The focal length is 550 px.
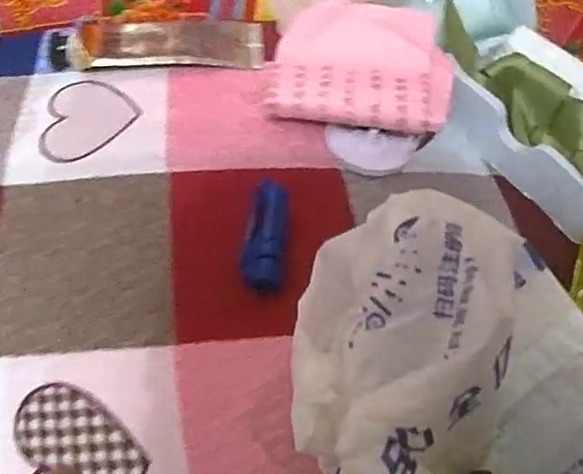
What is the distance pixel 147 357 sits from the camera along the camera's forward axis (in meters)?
0.179

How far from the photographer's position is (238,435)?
0.546ft

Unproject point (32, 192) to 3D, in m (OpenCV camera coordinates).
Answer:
(-0.110, -0.023, 0.214)

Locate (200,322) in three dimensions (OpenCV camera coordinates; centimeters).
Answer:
(-3.2, 2.9, 18.8)

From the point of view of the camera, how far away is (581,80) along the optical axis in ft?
0.804

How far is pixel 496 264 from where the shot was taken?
0.358 ft

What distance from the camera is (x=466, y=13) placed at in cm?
26.7

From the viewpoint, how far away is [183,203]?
0.218m

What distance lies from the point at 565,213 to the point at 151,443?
200 mm

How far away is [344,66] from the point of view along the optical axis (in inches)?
9.36

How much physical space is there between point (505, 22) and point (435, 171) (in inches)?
4.52

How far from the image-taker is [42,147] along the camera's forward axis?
0.752 ft

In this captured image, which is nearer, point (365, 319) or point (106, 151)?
point (365, 319)

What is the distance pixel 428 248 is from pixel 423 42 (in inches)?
6.40

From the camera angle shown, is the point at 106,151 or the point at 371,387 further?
the point at 106,151

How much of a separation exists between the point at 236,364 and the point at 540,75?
201 millimetres

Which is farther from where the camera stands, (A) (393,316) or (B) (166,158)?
(B) (166,158)

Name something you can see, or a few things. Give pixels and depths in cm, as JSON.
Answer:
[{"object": "bedspread", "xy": [119, 272], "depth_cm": 19.7}, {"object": "small roll", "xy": [262, 236], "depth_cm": 20.2}, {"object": "white plastic bag", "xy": [430, 353], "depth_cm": 9.9}]
